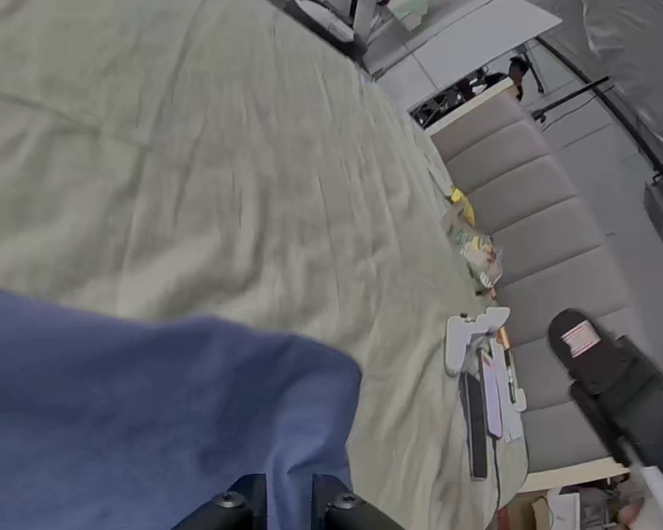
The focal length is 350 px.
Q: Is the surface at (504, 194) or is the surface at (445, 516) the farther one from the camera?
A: The surface at (504, 194) is the more distant one.
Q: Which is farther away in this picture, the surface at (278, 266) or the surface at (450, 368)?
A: It would be the surface at (450, 368).
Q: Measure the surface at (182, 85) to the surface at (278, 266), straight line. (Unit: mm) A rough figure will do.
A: ~217 mm
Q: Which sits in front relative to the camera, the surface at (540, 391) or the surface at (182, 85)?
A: That would be the surface at (182, 85).
